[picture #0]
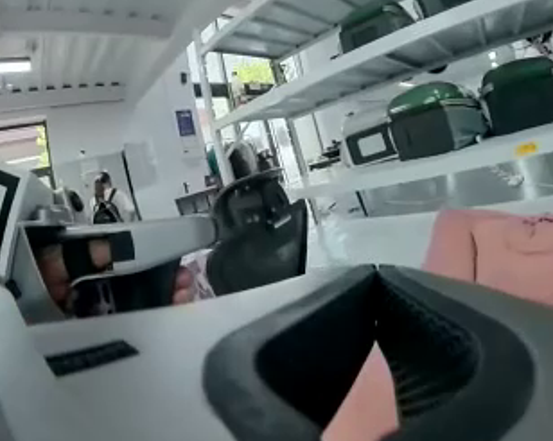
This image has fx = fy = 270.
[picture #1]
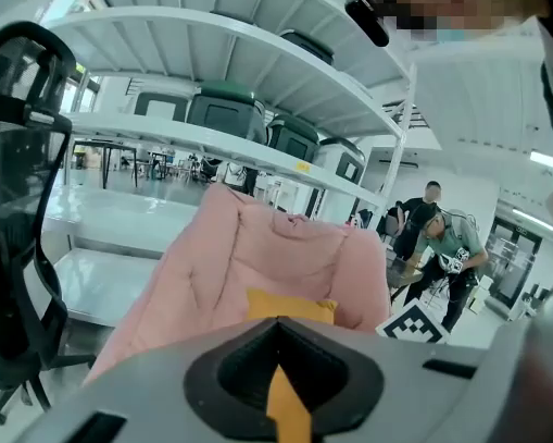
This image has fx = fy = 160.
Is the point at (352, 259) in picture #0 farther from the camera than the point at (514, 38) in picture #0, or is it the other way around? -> the point at (352, 259) in picture #0
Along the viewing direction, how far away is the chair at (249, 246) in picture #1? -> ~502 mm
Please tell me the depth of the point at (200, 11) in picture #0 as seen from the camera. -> ~2102 mm
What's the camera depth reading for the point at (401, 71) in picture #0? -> ~1044 mm
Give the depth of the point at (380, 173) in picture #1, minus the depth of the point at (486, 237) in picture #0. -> 3310 mm
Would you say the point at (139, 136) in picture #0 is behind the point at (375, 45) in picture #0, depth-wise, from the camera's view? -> yes
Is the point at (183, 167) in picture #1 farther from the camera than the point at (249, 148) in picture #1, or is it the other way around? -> the point at (183, 167) in picture #1
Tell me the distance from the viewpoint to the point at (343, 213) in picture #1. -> ~1367 mm
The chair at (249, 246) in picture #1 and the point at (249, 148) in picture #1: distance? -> ~319 mm
